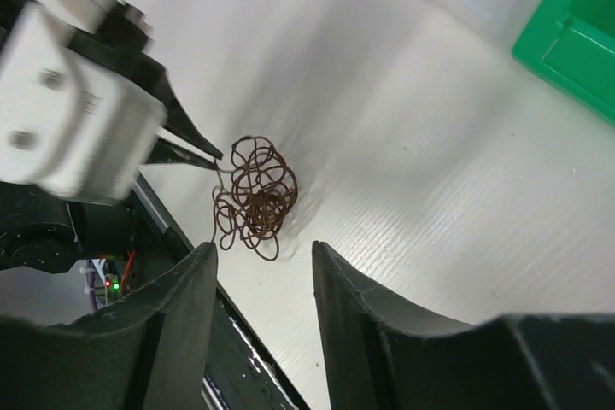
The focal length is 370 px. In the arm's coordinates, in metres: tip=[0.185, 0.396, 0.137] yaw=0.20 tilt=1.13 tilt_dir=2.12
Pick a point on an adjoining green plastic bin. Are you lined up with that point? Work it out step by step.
Adjoining green plastic bin: at (573, 43)
Going straight down, the gripper lands at: (373, 249)
Offset right in the image ≈ 0.111 m
Offset up in the image ≈ 0.090 m
Image right, in the arm's axes = (cos(yaw), sin(yaw)) = (cos(0.20), sin(0.20)) = (0.980, 0.199)
Image up, in the arm's axes = (-sin(yaw), cos(yaw)) = (-0.199, 0.980)
Move = offset right × image right + offset up × image up = 0.111 × (0.980, 0.199) + 0.090 × (-0.199, 0.980) = (0.091, 0.110) m
New position = tip + move = (0.185, 0.396) + (0.091, 0.110) = (0.276, 0.506) m
Distance to move = √(0.091² + 0.110²) = 0.143 m
Lined up (within 0.02 m)? 0.143 ≥ 0.02, so no
